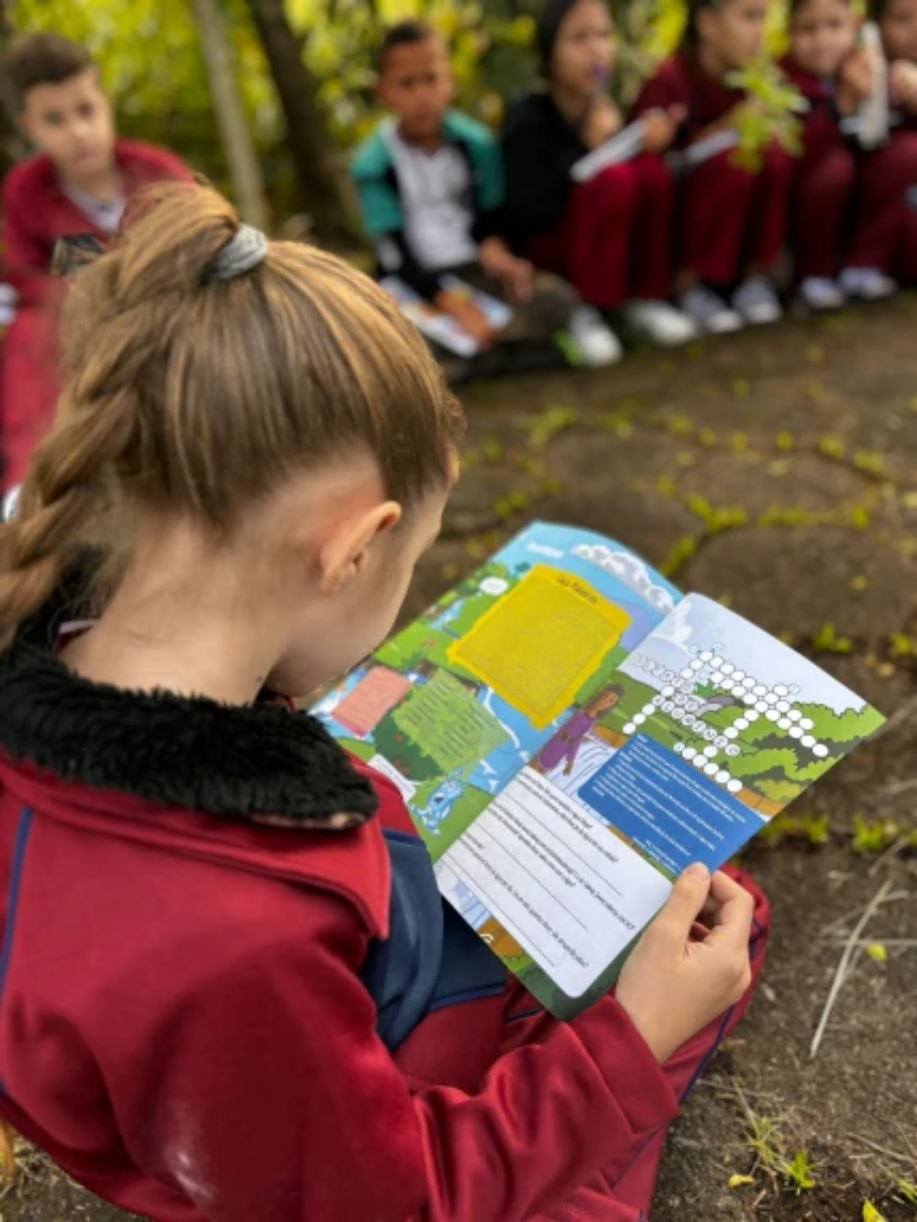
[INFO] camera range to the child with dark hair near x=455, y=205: 12 feet
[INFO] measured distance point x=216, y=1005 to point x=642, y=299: 9 feet
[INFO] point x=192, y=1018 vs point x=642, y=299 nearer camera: Point x=192, y=1018
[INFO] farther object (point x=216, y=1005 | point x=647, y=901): Point x=647, y=901
